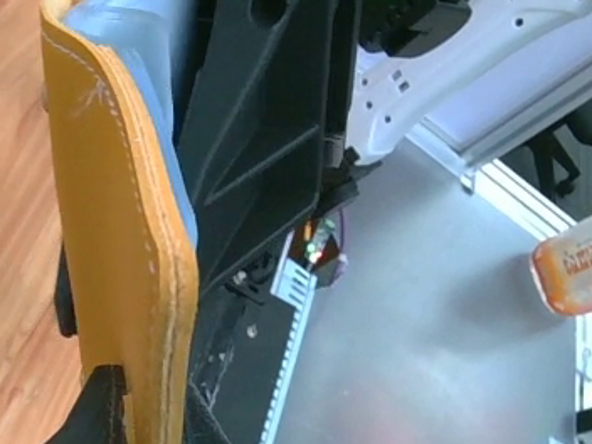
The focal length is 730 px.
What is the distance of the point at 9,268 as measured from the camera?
537 mm

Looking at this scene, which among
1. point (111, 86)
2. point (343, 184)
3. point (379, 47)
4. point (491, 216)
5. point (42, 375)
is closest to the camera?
point (111, 86)

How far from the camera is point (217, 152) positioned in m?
0.164

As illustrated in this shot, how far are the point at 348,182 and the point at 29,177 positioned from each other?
266 mm

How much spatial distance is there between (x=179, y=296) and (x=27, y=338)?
0.465 meters

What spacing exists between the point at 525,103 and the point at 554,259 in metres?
0.192

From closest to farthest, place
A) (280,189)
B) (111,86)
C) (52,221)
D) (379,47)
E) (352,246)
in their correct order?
(111,86) → (280,189) → (379,47) → (52,221) → (352,246)

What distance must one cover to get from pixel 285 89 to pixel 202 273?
0.054 metres

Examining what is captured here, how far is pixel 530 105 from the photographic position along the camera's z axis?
945mm

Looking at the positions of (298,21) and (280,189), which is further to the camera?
(280,189)

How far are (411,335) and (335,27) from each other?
2.026ft

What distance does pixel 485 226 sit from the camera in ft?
3.183

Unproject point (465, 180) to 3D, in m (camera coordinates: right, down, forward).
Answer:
(0.208, -0.049, 0.992)

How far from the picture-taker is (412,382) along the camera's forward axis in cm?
75.4

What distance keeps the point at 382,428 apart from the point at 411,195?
1.012 ft

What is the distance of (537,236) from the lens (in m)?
1.035

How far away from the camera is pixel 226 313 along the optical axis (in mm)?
645

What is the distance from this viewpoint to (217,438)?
0.106 m

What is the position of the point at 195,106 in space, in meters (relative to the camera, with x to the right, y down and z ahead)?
(-0.023, -0.025, 0.162)

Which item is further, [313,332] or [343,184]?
[313,332]

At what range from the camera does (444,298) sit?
0.852 m

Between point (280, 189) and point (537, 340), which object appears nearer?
point (280, 189)

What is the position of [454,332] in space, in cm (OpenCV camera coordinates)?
(17.0, 12.3, 83.5)
